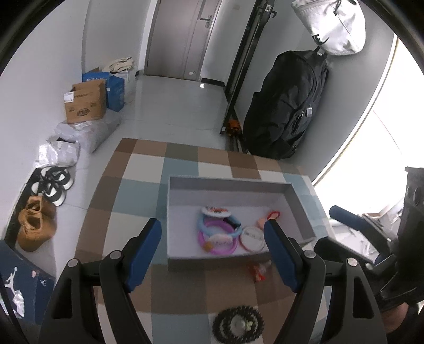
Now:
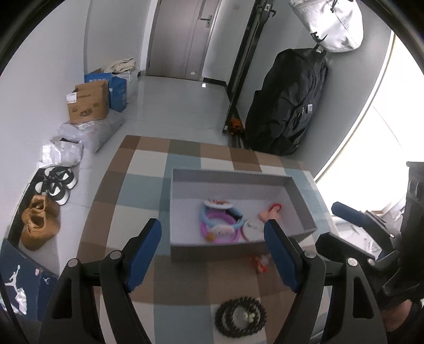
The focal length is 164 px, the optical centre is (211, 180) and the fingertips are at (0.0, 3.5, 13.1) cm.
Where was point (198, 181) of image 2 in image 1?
[195, 189]
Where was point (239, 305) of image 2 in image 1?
[237, 314]
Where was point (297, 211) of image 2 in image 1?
[295, 218]
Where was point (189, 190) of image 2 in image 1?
[186, 198]
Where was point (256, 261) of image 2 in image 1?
[254, 270]
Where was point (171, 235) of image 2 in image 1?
[168, 245]
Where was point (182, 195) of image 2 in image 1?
[179, 202]
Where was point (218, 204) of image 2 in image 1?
[216, 212]
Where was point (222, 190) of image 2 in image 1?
[220, 197]
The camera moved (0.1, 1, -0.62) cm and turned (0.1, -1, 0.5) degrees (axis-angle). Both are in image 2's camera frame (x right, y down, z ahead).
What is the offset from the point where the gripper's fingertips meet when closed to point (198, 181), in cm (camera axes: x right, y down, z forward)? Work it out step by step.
In image 1: (195, 189)
Lens distortion: small
Without the rotation = (195, 189) rotated by (-0.1, 1, -0.5) degrees = (198, 189)
Disparity in y = 189 - 181 = 8 px, too small to triangulate
Estimated depth ≈ 21.4 cm
Right of the camera = (x - centre x) × depth / focal length = (198 - 211) × 21.4 / 164 = -1.7 cm
Down from the camera = (y - centre y) × depth / focal length = (181 - 180) × 21.4 / 164 = 0.1 cm
Offset = (right, down, depth) - fingertips = (-1.7, 0.1, 21.4) - (0.0, 3.5, 13.1) = (-1.7, -3.4, 8.3) cm
Between the fingers? no
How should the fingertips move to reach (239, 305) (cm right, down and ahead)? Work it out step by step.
In image 1: (237, 314)
Lens distortion: too large to triangulate
Estimated depth ≈ 14.4 cm
Right of the camera ≈ 3.2 cm
Down from the camera ≈ 14.3 cm
Offset = (right, down, depth) - fingertips = (3.2, 14.3, 14.4) - (0.0, 3.5, 13.1) = (3.2, 10.8, 1.3) cm
Between the fingers? no
